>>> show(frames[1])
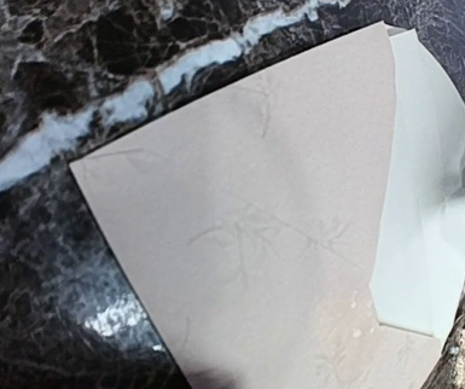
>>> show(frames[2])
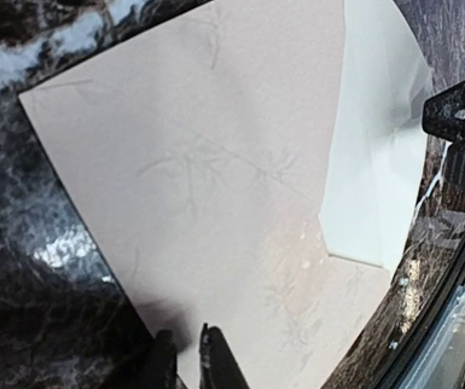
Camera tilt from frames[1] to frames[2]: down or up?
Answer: down
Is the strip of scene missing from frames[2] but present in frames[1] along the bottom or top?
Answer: top
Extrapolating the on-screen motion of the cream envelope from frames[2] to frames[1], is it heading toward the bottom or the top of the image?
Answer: the bottom
